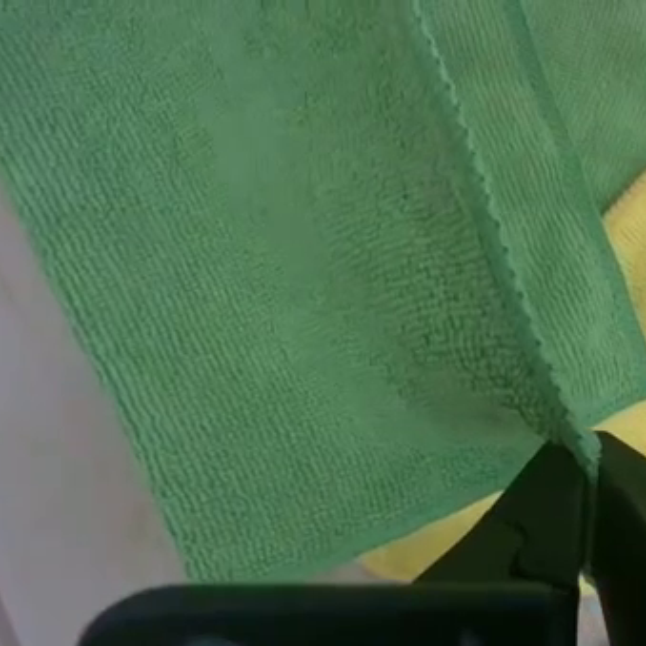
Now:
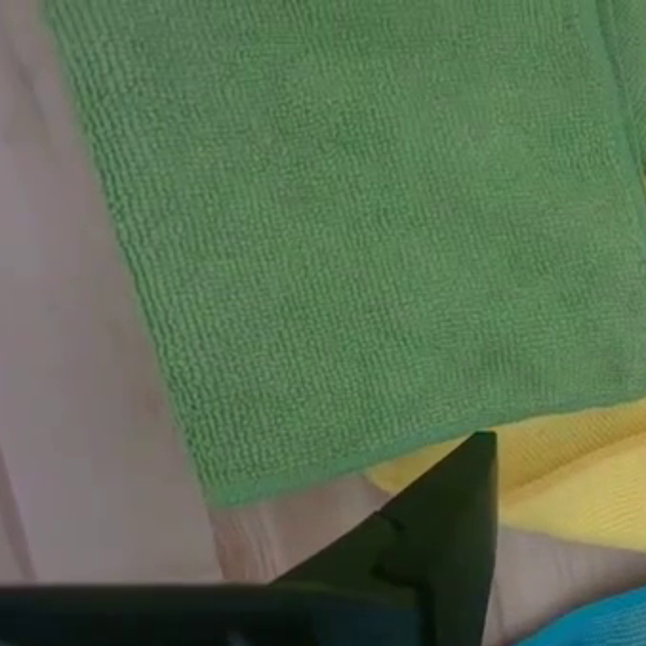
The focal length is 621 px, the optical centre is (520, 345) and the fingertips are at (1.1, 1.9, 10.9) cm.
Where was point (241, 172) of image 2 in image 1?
[204, 266]
